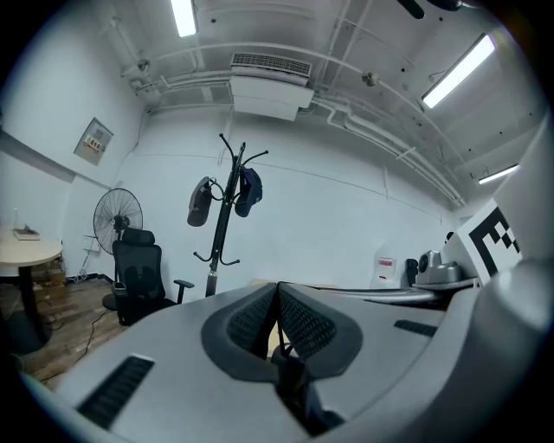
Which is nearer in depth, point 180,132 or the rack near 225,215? rack near 225,215
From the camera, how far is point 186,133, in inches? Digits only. 63.1
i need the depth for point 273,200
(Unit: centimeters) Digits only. 163.0
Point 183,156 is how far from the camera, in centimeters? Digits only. 156.4
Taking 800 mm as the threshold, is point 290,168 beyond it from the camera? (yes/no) yes
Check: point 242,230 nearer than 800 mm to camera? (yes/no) no
